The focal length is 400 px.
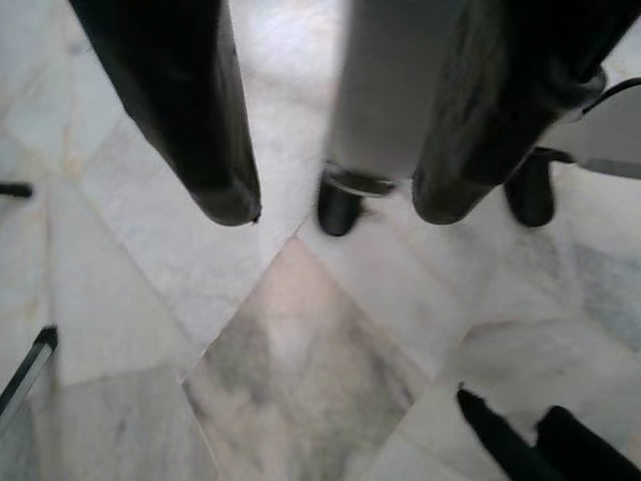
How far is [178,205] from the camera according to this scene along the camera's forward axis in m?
0.614

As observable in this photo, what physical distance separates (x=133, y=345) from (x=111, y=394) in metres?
0.084

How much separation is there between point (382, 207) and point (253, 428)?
39.1 cm

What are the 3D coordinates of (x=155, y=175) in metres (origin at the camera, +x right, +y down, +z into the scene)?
(-0.255, -0.108, 0.615)

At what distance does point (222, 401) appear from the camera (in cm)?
60.9

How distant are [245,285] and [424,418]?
341mm

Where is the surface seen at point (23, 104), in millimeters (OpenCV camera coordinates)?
(-467, -221, 620)

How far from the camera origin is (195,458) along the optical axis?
60.8 centimetres

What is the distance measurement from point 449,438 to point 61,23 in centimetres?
88.6

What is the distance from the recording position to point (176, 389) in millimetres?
609

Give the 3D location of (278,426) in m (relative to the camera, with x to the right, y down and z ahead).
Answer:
(-0.064, 0.278, 0.608)

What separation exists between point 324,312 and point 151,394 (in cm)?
29.5

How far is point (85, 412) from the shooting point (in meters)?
0.610

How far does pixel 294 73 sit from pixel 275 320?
0.379 meters

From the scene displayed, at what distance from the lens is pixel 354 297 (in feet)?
1.990

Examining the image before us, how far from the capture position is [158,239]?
61.4 centimetres

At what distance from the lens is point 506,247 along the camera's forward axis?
60.3 centimetres

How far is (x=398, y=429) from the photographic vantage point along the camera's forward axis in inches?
23.86
